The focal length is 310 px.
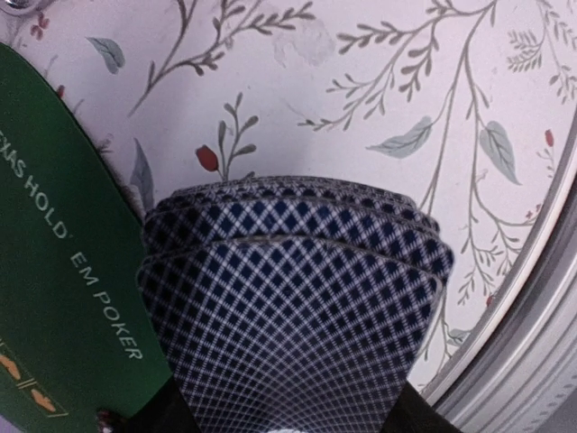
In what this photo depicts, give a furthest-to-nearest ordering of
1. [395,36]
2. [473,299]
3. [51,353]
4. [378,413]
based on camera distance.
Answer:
[51,353], [473,299], [395,36], [378,413]

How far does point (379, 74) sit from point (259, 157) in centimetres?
5.6

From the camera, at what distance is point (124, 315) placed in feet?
0.469

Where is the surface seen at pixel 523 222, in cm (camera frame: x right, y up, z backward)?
(11.4, -0.5, -11.8)

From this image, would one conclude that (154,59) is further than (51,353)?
No

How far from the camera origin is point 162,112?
11.3 centimetres

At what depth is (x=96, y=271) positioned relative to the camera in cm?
13.6

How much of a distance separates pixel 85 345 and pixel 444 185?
0.719 ft

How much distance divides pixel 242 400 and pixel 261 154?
0.085 metres

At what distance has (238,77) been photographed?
10.8 cm

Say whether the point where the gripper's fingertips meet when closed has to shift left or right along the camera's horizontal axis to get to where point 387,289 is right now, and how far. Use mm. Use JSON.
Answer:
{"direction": "right", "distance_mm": 18}

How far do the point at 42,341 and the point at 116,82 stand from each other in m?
0.187

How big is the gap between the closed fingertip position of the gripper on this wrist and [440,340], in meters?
0.095

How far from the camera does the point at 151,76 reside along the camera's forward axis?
10.9cm

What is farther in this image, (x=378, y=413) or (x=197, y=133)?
(x=197, y=133)

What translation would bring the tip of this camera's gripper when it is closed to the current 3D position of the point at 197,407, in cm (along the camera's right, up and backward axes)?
(-2.3, 0.3, 2.9)

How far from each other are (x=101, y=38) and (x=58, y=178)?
7.0cm

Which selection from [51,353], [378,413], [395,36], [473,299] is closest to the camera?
[378,413]

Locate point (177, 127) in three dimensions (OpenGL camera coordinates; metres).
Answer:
(-0.044, 0.034, -0.115)

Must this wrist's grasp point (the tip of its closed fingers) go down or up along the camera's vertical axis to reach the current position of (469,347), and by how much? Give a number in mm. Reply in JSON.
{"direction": "down", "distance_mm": 35}

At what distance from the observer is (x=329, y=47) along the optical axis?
10.3cm

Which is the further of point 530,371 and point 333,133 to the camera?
point 530,371

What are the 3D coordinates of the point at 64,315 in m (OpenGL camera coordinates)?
(-0.137, -0.063, -0.148)

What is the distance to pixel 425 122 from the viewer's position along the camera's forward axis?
0.109 meters

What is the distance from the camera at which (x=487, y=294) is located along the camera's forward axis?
13.0cm

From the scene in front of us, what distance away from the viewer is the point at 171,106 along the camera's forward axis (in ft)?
0.368

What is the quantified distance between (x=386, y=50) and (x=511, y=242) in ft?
0.347
